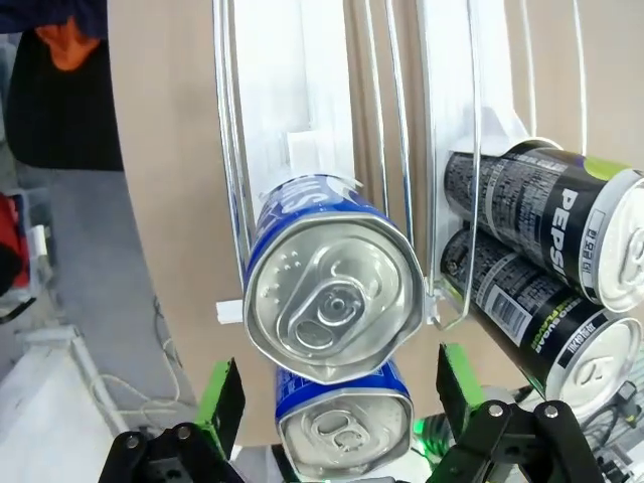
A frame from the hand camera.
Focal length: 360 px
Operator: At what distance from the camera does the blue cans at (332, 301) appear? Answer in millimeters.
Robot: 94 millimetres
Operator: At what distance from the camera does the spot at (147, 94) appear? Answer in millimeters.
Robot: 191 millimetres
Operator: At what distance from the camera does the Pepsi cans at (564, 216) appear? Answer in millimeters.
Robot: 116 millimetres
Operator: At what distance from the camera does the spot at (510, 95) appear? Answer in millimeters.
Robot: 214 millimetres
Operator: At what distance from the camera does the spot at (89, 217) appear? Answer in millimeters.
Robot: 1066 millimetres
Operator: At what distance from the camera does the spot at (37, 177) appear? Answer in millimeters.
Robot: 981 millimetres
